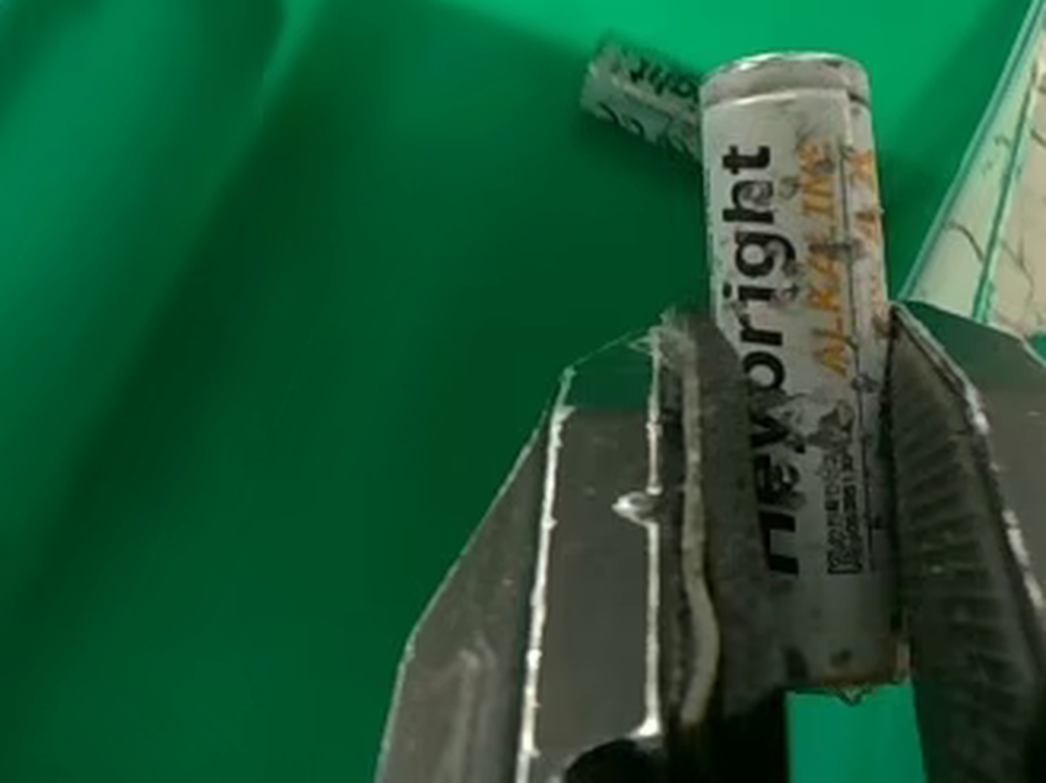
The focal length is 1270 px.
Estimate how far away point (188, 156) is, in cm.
18.0
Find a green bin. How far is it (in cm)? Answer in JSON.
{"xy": [115, 353], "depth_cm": 17.5}
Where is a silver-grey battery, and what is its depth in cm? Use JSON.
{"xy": [790, 169], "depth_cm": 9.3}
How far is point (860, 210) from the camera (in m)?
0.09
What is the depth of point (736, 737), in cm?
6.2
